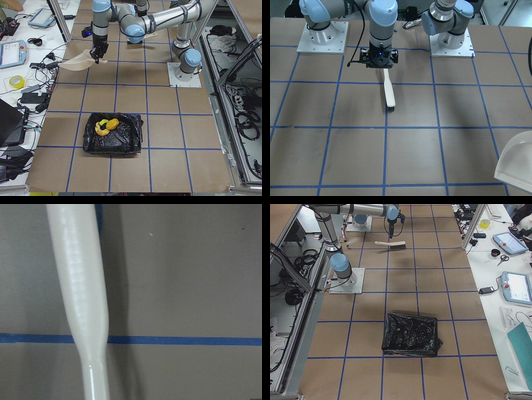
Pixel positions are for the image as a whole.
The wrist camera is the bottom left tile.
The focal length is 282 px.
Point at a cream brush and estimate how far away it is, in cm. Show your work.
Pixel: (79, 281)
Edge pixels: (67, 319), (108, 312)
Span in pixels = sqrt((108 - 67)^2 + (319 - 312)^2) = 42 px
Physical span: about 3.7 cm
Depth = focal length * physical span / span in pixels = 282 * 3.7 / 42 = 24.8 cm
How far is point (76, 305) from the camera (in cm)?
24.5
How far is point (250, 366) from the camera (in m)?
0.347
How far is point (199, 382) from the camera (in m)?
0.347
